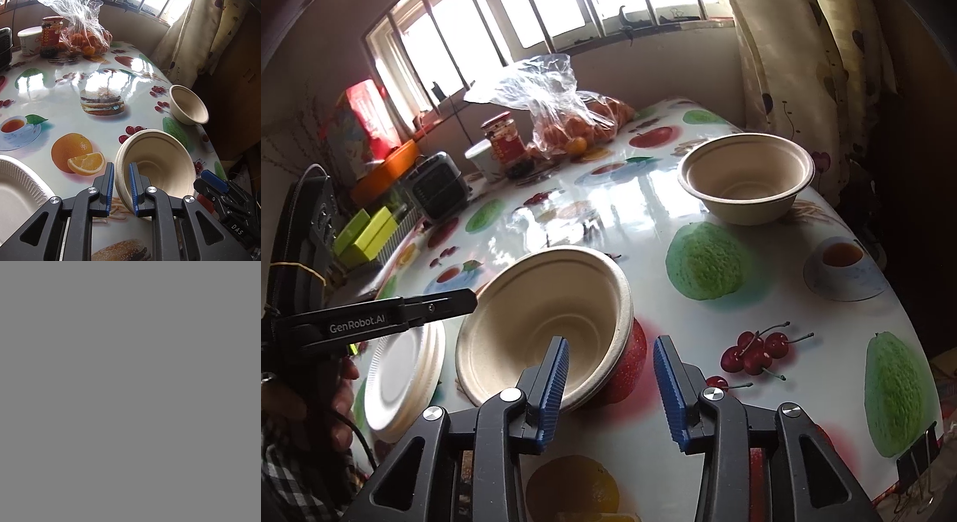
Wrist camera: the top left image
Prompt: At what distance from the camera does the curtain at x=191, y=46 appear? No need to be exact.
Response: Depth: 42 cm.

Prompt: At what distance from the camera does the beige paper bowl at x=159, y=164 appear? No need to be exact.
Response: Depth: 19 cm.

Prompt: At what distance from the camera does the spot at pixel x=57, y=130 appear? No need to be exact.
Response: Depth: 17 cm.

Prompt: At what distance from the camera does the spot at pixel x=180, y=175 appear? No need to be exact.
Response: Depth: 18 cm.

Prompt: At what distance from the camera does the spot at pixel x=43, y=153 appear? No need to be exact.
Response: Depth: 14 cm.

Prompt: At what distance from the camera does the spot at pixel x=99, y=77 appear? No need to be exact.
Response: Depth: 29 cm.

